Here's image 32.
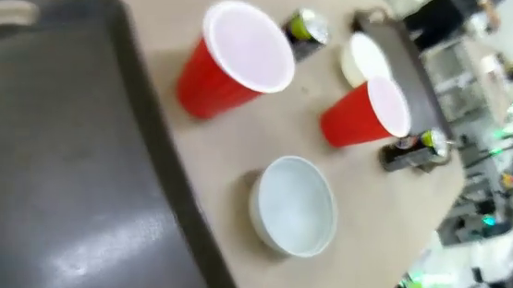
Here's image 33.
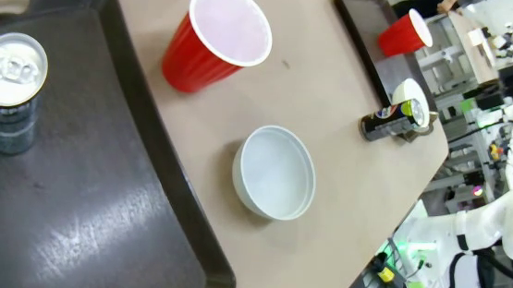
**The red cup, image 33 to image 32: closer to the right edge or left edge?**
Right edge

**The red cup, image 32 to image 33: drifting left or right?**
Left

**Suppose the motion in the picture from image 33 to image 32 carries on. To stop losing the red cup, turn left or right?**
Right

